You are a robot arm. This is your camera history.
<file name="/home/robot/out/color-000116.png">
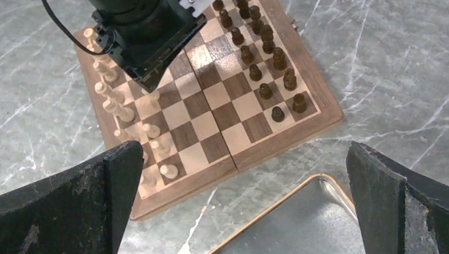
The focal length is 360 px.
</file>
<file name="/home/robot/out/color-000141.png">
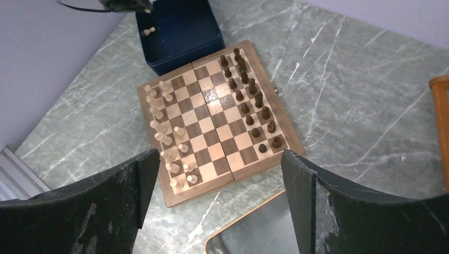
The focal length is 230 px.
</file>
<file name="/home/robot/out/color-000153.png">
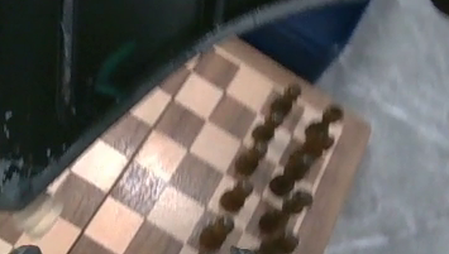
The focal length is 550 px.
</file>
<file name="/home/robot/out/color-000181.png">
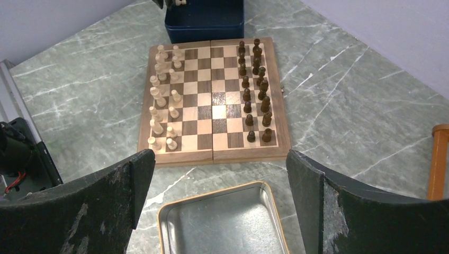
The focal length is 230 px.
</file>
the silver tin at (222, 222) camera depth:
39.0 centimeters
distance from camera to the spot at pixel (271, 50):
51.5 centimeters
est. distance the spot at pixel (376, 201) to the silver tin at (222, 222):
36.3 centimeters
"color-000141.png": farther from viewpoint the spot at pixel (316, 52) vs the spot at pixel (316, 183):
The spot at pixel (316, 52)
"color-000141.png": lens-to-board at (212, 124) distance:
48.0 centimeters
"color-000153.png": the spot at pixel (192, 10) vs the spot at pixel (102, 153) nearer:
The spot at pixel (192, 10)
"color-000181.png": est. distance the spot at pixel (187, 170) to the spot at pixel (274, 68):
28.1 centimeters
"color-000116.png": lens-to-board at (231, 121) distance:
44.7 centimeters
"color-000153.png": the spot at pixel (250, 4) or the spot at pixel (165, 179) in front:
The spot at pixel (250, 4)
